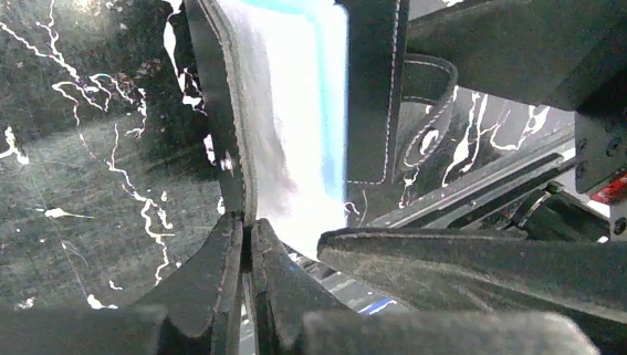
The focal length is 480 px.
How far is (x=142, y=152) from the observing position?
0.19 meters

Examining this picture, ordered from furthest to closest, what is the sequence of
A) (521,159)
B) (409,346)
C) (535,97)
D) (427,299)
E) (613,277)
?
1. (521,159)
2. (535,97)
3. (427,299)
4. (613,277)
5. (409,346)

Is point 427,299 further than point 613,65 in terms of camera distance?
No

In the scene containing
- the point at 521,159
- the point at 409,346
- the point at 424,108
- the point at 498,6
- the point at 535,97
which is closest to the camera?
the point at 409,346

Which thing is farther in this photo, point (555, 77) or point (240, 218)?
point (555, 77)

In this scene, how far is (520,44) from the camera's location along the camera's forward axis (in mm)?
169

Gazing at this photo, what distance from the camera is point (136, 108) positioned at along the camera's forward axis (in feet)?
0.58

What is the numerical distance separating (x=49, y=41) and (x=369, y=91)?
0.11m

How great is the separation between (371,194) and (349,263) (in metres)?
0.17

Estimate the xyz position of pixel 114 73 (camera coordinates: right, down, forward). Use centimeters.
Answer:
(-7.3, -3.8, 16.6)

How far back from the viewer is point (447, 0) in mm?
247

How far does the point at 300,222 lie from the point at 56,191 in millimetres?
97

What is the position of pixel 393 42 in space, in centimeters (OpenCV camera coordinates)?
(2.7, -4.7, 16.8)

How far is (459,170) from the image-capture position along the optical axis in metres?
0.34

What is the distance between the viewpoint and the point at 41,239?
18.3cm

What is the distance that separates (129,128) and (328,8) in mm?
90

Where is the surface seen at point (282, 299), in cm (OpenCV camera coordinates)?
(-0.6, 2.1, 8.2)

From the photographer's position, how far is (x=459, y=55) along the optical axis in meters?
0.18

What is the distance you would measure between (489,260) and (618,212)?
0.252 feet

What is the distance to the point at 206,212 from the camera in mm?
229

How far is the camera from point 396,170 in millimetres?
300

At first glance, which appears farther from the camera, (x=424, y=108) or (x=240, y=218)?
(x=424, y=108)

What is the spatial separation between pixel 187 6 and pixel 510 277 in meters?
0.13
